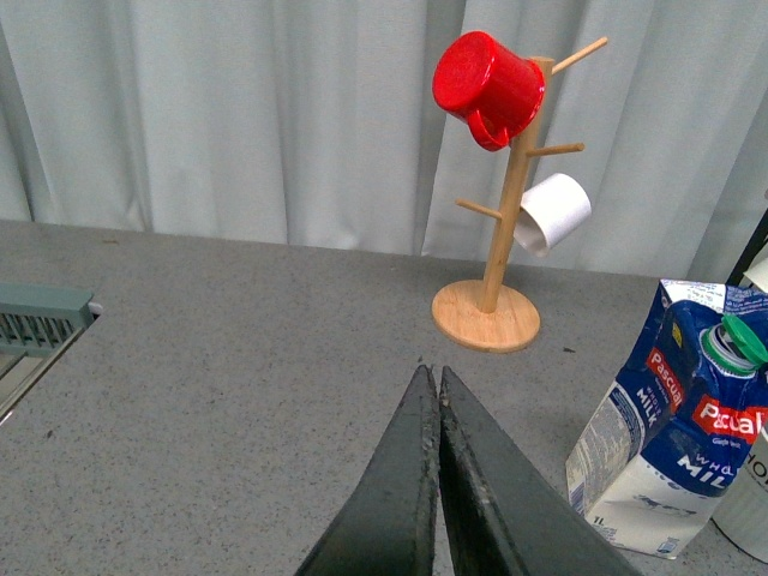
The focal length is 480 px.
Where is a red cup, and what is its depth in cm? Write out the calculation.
Position in the image: (489, 87)
Opposite edges: (449, 47), (528, 124)
Apparent size = √((528 − 449)² + (124 − 47)²) = 110 px
Physical size ≈ 9.2 cm
Depth = focal length × physical size / apparent size = 480 × 9.2 / 110 = 40.1 cm
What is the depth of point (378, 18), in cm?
53.4
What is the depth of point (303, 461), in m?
0.40
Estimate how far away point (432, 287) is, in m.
0.63
